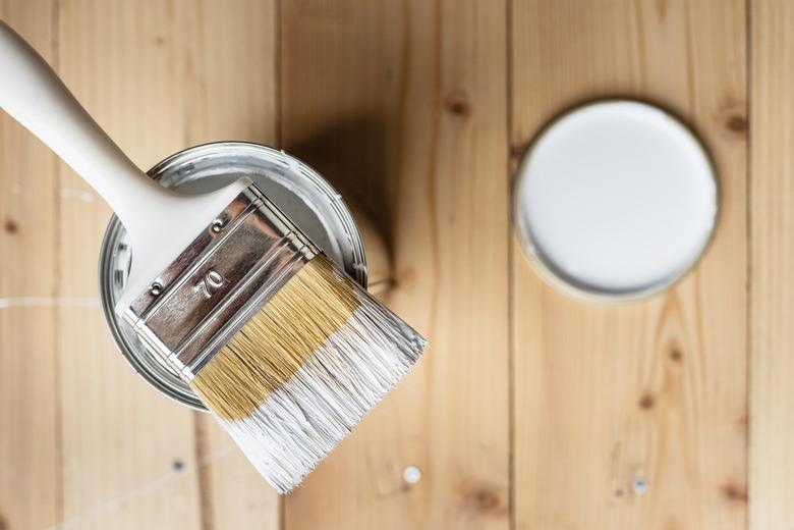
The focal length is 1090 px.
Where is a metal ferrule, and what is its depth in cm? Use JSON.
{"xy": [220, 281], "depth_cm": 40.0}
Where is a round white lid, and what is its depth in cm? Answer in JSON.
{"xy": [615, 200], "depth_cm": 50.5}
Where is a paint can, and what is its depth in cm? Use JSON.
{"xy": [211, 176], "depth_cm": 45.4}
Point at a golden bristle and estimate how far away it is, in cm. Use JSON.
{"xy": [276, 341], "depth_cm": 40.8}
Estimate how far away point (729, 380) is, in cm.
50.7
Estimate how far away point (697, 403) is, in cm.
50.6
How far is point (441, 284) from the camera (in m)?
0.50
